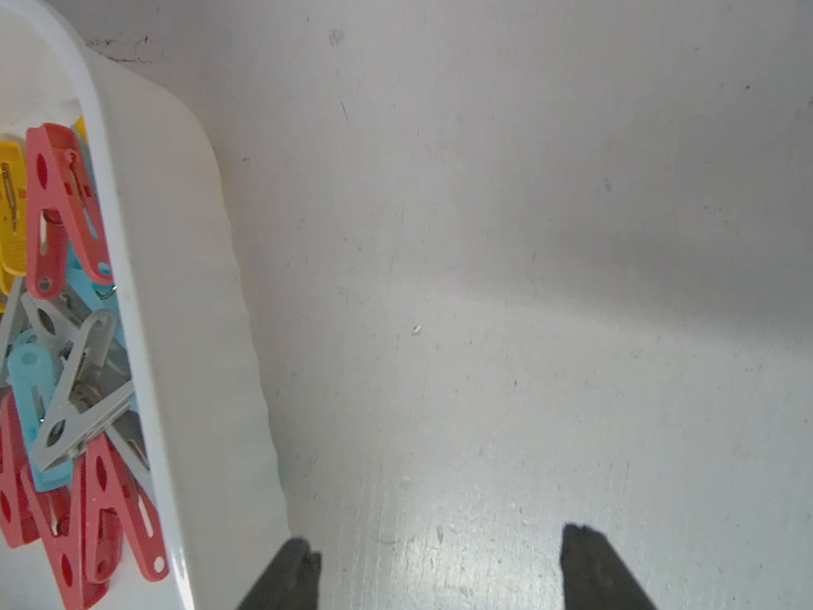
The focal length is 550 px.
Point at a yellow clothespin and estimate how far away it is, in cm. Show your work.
Position in the image: (2, 159)
Edges: (0, 140), (17, 276)
Span in the image = sqrt((17 - 0)**2 + (276 - 140)**2) = 137 px
Physical span ~ 5.1 cm
Depth = focal length * physical span / span in the image = 550 * 5.1 / 137 = 20.5 cm
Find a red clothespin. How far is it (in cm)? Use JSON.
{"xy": [61, 194], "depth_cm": 18.3}
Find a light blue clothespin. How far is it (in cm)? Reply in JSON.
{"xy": [35, 369], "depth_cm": 18.9}
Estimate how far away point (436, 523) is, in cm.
17.3
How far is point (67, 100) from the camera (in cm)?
19.8
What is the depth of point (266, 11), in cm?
18.6
